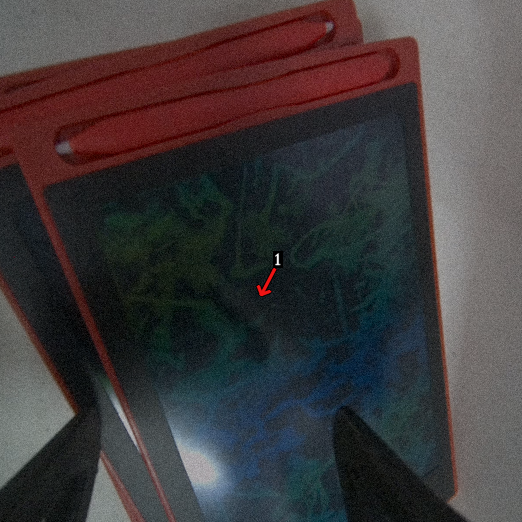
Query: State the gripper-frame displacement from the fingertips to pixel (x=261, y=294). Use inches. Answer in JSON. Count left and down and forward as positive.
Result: {"left_in": -0.6, "down_in": -1.1, "forward_in": 1.1}
